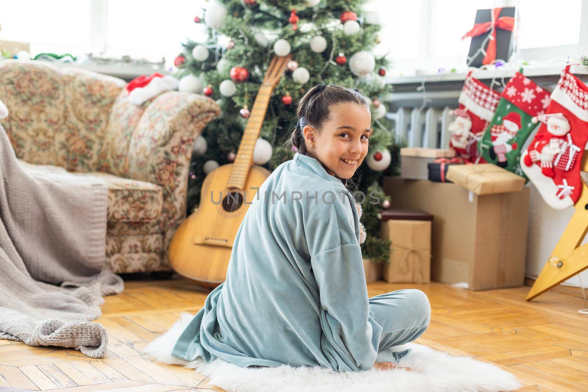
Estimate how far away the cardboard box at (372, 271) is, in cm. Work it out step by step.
Edge pixels: (368, 259), (368, 283)
True size ~ 10.4 cm
Apparent size = 283 - 259 = 24 px
Focal length ~ 600 px
Distance from the camera = focal length * true size / apparent size = 600 * 10.4 / 24 = 260.0 cm
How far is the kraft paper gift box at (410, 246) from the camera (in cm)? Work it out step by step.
Edge pixels: (407, 209), (407, 283)
True size ~ 31.1 cm
Apparent size = 283 - 209 = 74 px
Distance from the camera = focal length * true size / apparent size = 600 * 31.1 / 74 = 252.2 cm
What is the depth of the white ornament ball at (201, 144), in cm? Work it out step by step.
Edge pixels: (200, 135), (200, 155)
True size ~ 9.2 cm
Apparent size = 155 - 135 = 20 px
Distance from the camera = focal length * true size / apparent size = 600 * 9.2 / 20 = 276.0 cm
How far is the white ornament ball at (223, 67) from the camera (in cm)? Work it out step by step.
Edge pixels: (223, 58), (223, 74)
True size ~ 7.4 cm
Apparent size = 74 - 58 = 16 px
Distance from the camera = focal length * true size / apparent size = 600 * 7.4 / 16 = 277.5 cm
